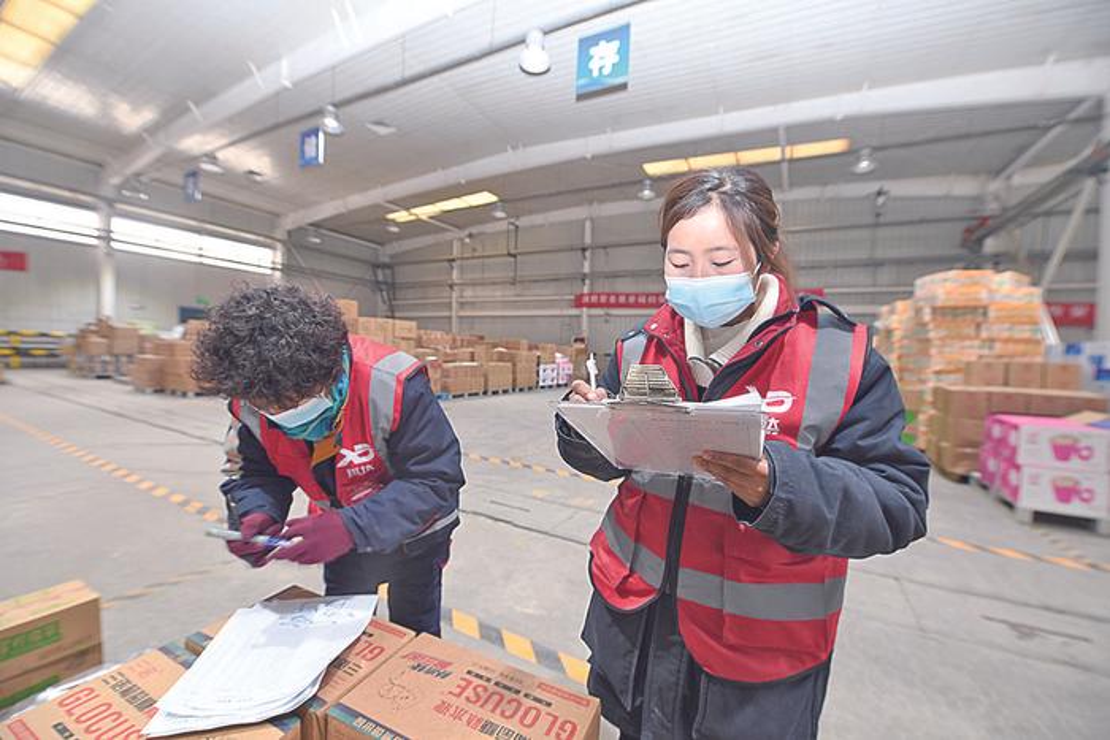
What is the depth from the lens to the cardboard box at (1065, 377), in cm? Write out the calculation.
Edges: (1043, 376), (1082, 376)
True size parallel to the image plane ≈ 39.0 cm
Apparent size = 1082 - 1043 = 39 px
Focal length ≈ 460 px
Distance from the camera = focal length · true size / apparent size = 460 · 39.0 / 39 = 460.0 cm
